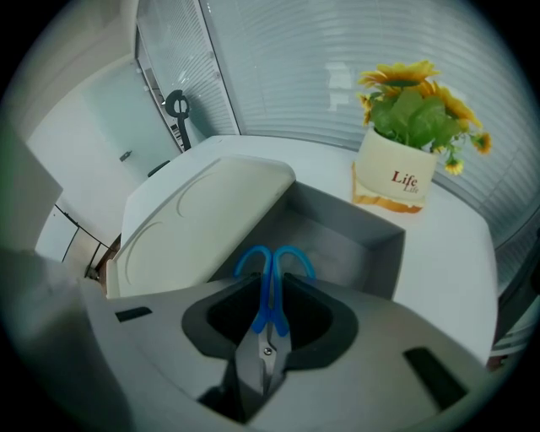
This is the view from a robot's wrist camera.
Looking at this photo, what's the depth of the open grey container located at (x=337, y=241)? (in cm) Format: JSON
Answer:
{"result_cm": 14.6}
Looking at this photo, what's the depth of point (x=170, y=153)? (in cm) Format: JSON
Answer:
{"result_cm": 164.5}
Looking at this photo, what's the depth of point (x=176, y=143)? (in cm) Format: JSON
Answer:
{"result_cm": 165.1}
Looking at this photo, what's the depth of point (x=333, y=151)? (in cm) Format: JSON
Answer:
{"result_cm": 28.6}
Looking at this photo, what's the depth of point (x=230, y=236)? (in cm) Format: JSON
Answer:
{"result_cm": 9.8}
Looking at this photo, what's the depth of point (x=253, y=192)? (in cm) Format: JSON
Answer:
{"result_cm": 12.3}
